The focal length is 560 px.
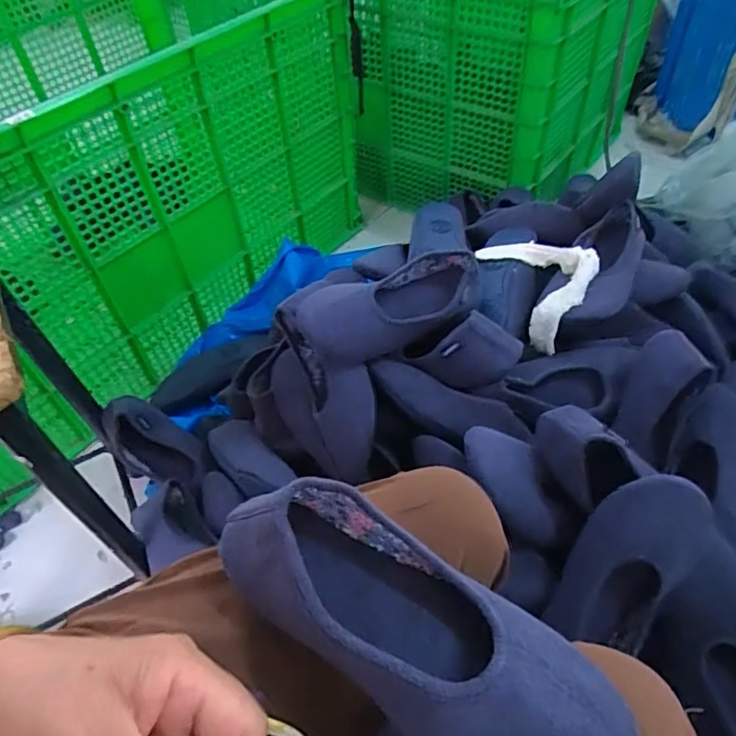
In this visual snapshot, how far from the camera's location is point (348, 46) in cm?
107.5

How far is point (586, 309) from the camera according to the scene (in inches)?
27.28

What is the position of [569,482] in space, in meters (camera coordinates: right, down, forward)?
(0.200, 0.114, 0.557)

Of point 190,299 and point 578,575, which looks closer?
point 578,575

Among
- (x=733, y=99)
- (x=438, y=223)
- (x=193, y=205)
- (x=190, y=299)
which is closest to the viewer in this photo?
(x=438, y=223)

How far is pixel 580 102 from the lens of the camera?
1233 millimetres

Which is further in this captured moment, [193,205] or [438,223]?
[193,205]

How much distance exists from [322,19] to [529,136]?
450 mm

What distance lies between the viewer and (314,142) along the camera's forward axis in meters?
1.192

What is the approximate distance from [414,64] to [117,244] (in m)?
0.709

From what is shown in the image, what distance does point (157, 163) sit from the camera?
900mm

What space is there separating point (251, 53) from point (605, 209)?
2.001ft

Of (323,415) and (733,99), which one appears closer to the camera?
(323,415)

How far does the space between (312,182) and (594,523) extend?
3.073 feet

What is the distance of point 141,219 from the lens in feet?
3.028

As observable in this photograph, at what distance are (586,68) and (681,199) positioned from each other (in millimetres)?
362

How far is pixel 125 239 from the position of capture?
0.913m

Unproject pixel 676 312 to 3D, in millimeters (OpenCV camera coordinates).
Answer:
(429, -77, 780)

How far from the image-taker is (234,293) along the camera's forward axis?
1211 millimetres

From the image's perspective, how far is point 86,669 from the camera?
0.215 metres

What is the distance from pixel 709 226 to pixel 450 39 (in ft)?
2.084

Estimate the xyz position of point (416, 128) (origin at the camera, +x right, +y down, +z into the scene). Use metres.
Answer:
(0.110, -0.547, 1.279)

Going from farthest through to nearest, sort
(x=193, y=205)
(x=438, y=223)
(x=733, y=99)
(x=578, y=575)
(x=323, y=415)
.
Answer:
1. (x=733, y=99)
2. (x=193, y=205)
3. (x=438, y=223)
4. (x=323, y=415)
5. (x=578, y=575)
